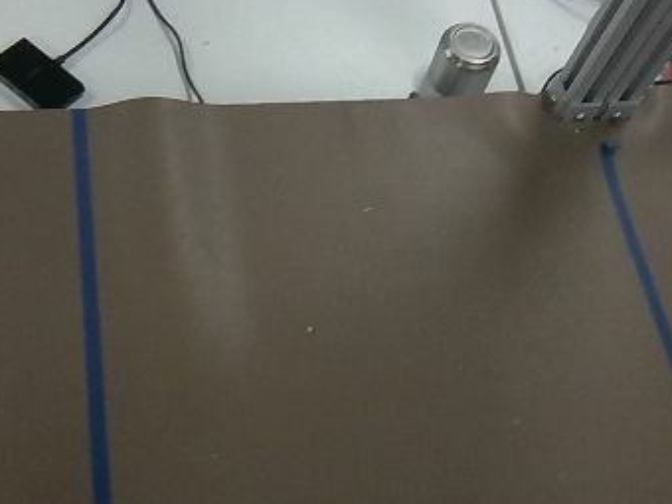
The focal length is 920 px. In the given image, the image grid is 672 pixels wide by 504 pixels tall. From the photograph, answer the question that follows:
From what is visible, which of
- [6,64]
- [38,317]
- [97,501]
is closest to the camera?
[97,501]

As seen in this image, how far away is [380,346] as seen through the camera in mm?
587

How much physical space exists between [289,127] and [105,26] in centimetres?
21.5

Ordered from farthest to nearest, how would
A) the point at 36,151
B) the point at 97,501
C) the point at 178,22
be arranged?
1. the point at 178,22
2. the point at 36,151
3. the point at 97,501

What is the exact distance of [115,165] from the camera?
0.612 m

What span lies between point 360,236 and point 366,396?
0.114 metres

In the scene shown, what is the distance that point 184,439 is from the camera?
536 millimetres

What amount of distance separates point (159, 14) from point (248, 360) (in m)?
0.358

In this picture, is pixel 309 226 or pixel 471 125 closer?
pixel 309 226

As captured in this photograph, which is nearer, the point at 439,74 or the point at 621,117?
the point at 621,117

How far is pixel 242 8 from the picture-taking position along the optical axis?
80.5 centimetres

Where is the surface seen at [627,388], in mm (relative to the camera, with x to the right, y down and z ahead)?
(190, 89, 597)

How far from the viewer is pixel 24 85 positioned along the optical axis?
709 millimetres

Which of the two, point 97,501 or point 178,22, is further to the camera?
point 178,22

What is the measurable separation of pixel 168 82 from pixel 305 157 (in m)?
0.163

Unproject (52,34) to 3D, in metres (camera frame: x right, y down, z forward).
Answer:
(-0.232, -0.178, 0.754)

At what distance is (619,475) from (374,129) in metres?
0.289

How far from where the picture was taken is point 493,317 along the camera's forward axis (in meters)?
0.611

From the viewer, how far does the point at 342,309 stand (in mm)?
594

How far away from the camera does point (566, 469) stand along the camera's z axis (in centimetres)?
56.6

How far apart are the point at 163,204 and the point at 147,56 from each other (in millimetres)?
202

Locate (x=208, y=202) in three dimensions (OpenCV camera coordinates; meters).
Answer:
(-0.085, -0.033, 0.615)

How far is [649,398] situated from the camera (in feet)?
1.953
